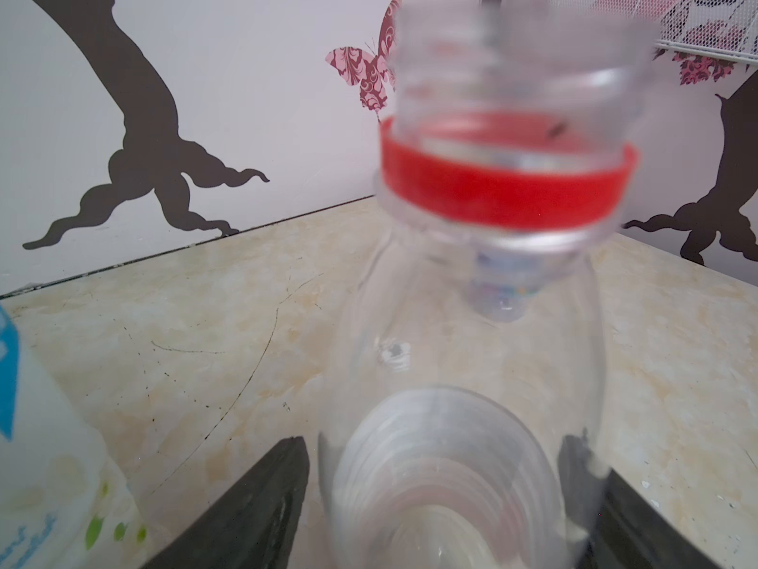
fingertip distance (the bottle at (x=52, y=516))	9.9 centimeters
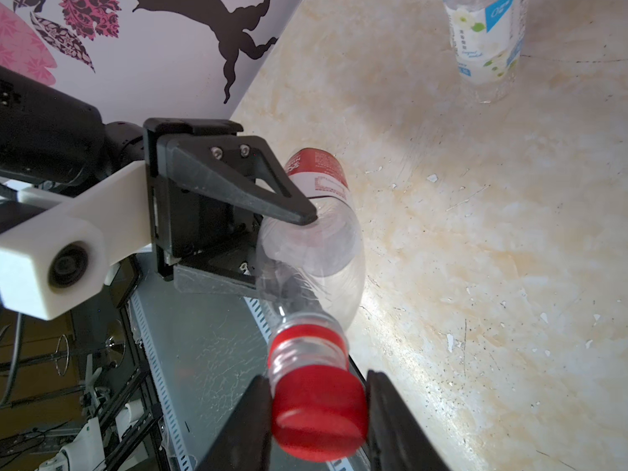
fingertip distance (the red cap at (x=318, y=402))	1.6 centimeters
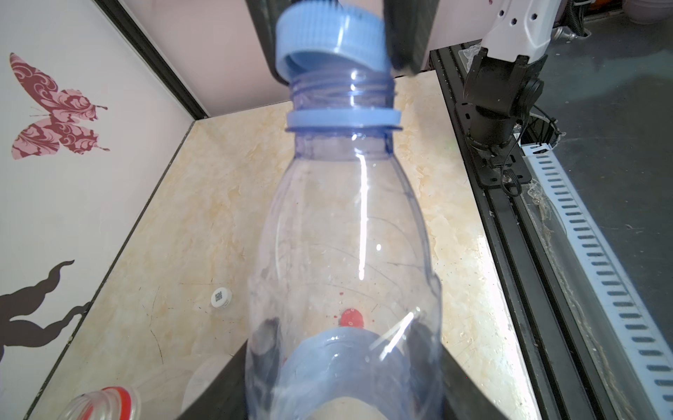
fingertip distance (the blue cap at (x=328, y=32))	9.6 centimeters
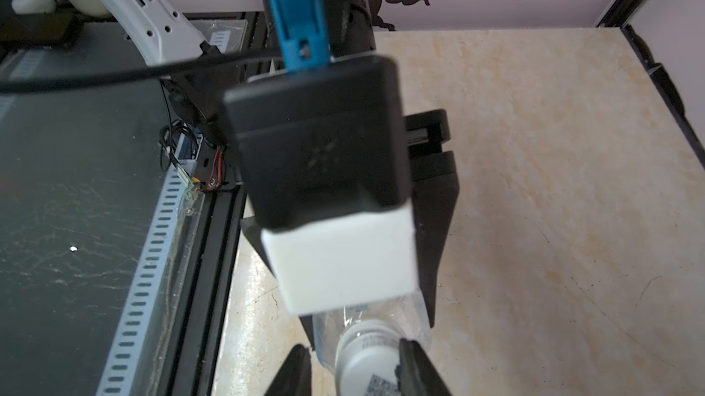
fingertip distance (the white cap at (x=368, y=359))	0.5 centimeters
